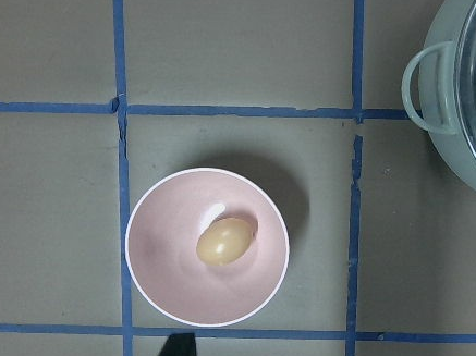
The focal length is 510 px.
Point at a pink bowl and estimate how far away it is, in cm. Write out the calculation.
Location: (197, 294)
Endpoints: (125, 247), (288, 247)
Size in the image = 288 − 125 = 163 px
True size ≈ 14.9 cm
Distance from the camera = focal length × true size ÷ size in the image = 510 × 14.9 ÷ 163 = 46.6 cm
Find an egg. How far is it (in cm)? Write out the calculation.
Location: (223, 243)
Endpoints: (203, 262), (245, 221)
Size in the image = √((245 − 203)² + (262 − 221)²) = 59 px
True size ≈ 5.6 cm
Distance from the camera = focal length × true size ÷ size in the image = 510 × 5.6 ÷ 59 = 48.4 cm
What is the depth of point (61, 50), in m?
0.504
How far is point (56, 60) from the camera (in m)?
0.505
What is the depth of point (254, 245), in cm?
51.9
